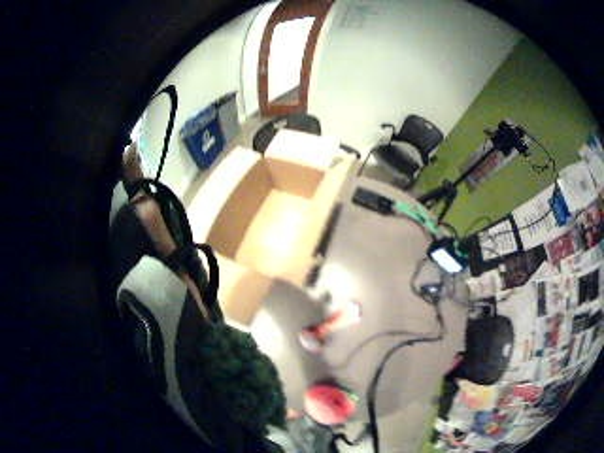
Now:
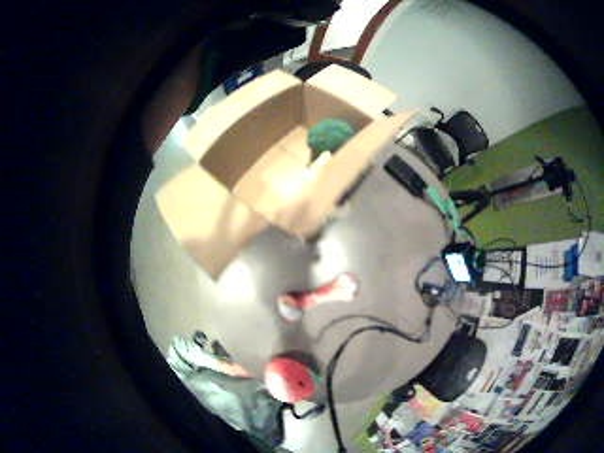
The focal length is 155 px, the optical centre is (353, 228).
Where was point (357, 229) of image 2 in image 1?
[345, 261]
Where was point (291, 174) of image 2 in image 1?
[278, 234]
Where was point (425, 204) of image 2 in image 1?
[397, 218]
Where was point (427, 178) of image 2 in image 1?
[392, 195]
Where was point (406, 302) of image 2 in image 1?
[410, 308]
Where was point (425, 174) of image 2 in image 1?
[390, 192]
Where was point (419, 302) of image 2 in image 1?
[423, 304]
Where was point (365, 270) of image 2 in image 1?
[363, 292]
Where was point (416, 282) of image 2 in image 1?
[412, 287]
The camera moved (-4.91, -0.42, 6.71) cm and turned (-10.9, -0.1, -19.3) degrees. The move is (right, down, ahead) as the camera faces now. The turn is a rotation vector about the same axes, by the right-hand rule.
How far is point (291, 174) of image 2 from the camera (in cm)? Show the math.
In image 1: (278, 234)
Lens distortion: too large to triangulate
Estimated depth ≈ 33.7 cm
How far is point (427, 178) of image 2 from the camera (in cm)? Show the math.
In image 1: (392, 195)
Lens distortion: too large to triangulate
Estimated depth ≈ 49.7 cm
